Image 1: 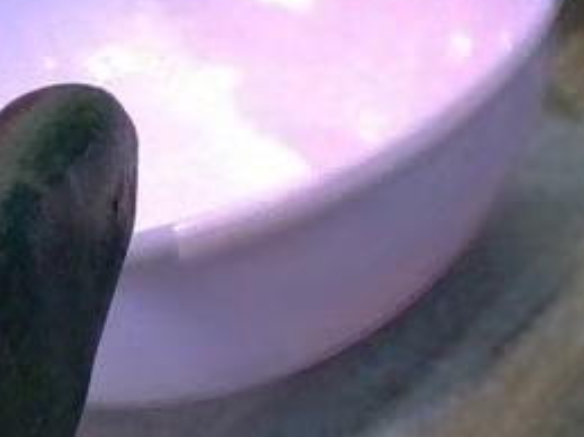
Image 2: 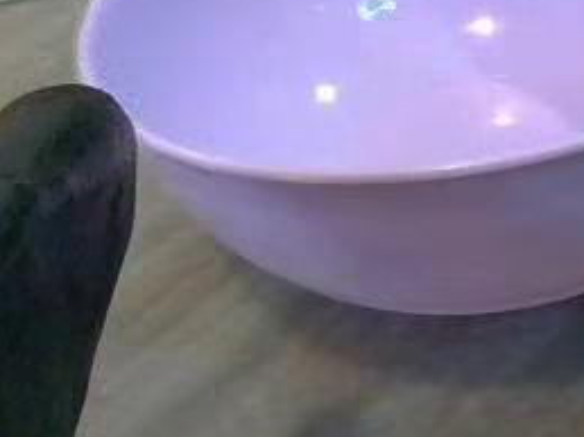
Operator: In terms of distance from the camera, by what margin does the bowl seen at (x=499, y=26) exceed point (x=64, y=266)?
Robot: It's 0.144 m deeper.
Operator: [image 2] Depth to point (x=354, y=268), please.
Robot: It's about 0.147 m away.
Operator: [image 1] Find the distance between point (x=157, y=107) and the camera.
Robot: Close to 0.226 m.
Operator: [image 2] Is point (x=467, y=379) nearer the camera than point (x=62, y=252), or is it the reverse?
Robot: Closer: point (x=62, y=252)
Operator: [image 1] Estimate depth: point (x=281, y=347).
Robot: Depth: 0.151 m.
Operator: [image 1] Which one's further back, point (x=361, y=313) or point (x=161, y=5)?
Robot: Point (x=161, y=5) is the more distant one.
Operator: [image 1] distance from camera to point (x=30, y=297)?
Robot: Around 0.075 m.
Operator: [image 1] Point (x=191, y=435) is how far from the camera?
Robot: It's roughly 0.164 m from the lens.
